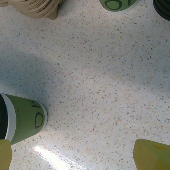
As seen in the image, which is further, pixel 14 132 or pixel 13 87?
pixel 13 87

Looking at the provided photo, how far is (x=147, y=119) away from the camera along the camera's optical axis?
0.235m

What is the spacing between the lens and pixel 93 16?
11.75 inches

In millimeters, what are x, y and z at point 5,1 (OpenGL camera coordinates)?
(-165, 173, -314)

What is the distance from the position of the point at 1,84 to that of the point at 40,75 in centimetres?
10.8

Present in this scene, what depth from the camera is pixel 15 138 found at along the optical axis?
19.3 cm

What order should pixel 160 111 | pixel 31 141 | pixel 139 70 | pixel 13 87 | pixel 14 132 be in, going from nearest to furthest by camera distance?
1. pixel 14 132
2. pixel 160 111
3. pixel 139 70
4. pixel 31 141
5. pixel 13 87

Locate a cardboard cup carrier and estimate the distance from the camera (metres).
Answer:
[29,1], 0.240 metres

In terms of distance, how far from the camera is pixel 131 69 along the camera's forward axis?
0.844ft

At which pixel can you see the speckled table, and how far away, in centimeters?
(101,79), 26.9 centimeters

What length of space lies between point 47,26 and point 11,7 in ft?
0.444

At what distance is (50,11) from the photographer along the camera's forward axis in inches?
10.95

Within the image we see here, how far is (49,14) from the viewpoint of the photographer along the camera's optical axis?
0.286 meters

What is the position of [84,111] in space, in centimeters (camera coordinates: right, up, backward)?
(-0.1, -4.5, -26.8)

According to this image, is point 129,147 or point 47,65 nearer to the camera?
point 129,147

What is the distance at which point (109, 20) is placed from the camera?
0.286 meters

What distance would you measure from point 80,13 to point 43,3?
3.14 inches

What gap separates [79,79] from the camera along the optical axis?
282 millimetres

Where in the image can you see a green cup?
(117, 1)

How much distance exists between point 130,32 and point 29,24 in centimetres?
21.9
